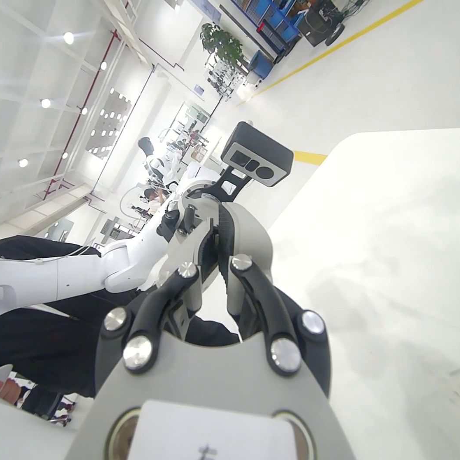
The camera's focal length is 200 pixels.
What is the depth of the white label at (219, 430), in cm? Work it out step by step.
Actual size ≈ 3.6 cm
Endpoints: (136, 430), (292, 430)
Size in pixels = 292 − 136 = 156 px
Distance from the camera = focal length × actual size / size in pixels = 200 × 3.6 / 156 = 4.6 cm
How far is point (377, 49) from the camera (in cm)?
173.5
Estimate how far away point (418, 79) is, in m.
1.227
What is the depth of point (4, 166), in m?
4.777
